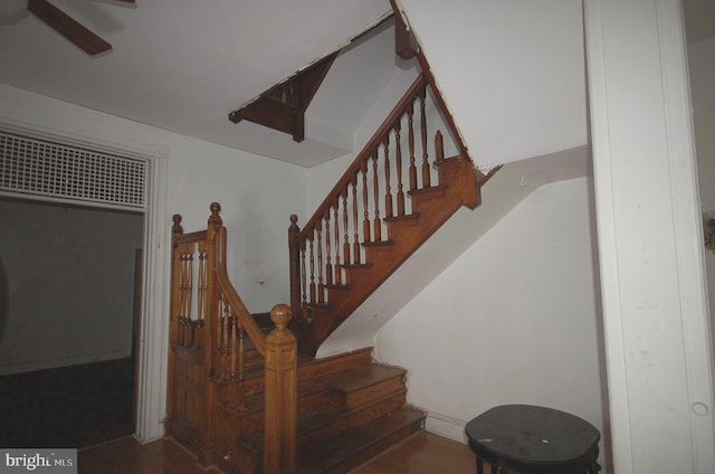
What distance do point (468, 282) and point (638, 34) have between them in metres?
2.39

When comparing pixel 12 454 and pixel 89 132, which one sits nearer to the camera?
pixel 12 454

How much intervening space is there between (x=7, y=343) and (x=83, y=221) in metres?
1.93

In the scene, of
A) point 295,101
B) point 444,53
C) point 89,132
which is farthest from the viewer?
point 295,101

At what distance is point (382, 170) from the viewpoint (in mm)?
3514

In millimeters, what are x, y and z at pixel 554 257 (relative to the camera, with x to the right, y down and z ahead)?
(1430, 150, 2414)

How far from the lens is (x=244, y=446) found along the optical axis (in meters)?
2.10

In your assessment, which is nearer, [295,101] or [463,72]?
[463,72]

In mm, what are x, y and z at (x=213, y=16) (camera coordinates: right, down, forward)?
(-749, -1151, 1737)

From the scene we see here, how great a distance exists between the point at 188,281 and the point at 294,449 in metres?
1.64

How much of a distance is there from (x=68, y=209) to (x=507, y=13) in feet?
21.0

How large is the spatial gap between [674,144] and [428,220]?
5.62 ft

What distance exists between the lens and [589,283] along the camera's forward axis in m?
2.27

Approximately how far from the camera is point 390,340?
3.32m

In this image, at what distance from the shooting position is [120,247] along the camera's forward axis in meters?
5.67

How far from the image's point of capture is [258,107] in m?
2.94

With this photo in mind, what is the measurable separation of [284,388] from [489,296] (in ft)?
5.71

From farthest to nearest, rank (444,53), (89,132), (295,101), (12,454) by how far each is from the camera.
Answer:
(295,101)
(89,132)
(12,454)
(444,53)

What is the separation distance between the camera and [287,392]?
1.86 meters

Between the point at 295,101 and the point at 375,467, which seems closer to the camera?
the point at 375,467

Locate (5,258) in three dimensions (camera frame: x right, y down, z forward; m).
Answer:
(-4.89, 0.30, 4.62)

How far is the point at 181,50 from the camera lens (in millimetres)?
2004

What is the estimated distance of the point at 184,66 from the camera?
7.06ft
